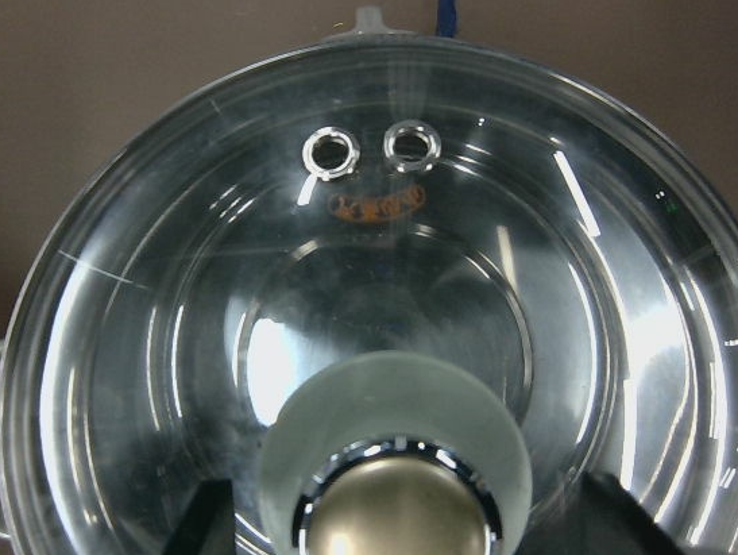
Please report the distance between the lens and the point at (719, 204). 18.6 centimetres
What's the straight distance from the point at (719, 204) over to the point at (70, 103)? 29.3 centimetres
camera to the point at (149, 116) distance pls 31.5 centimetres
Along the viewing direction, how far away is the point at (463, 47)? 18.3 centimetres
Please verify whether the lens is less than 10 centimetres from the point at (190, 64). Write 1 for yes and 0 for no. 0
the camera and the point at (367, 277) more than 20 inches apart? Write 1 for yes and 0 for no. 0
